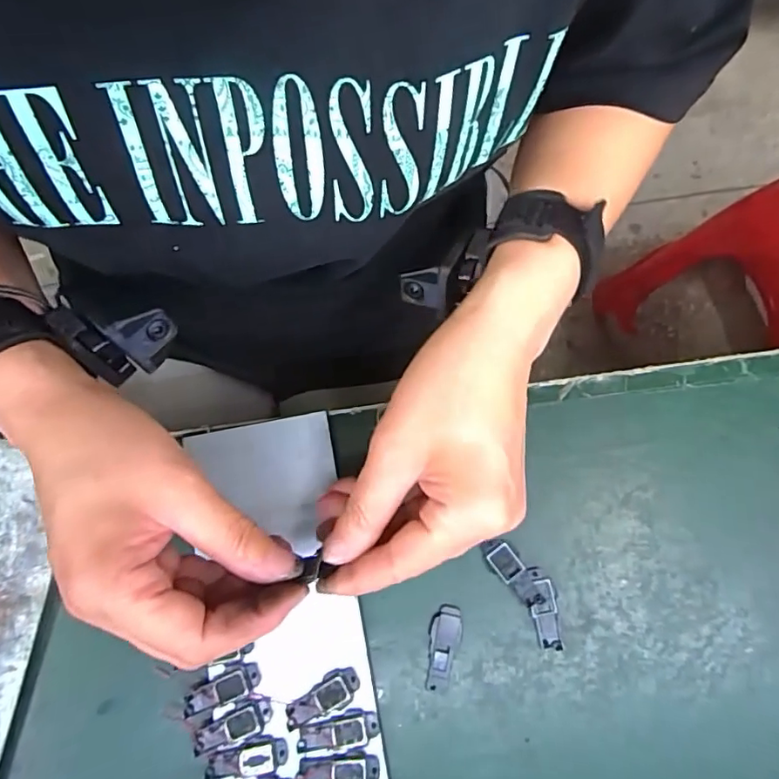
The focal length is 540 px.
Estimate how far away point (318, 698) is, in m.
0.264
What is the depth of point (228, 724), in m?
0.261
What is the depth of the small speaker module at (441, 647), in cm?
27.7
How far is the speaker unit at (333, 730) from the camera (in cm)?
26.2
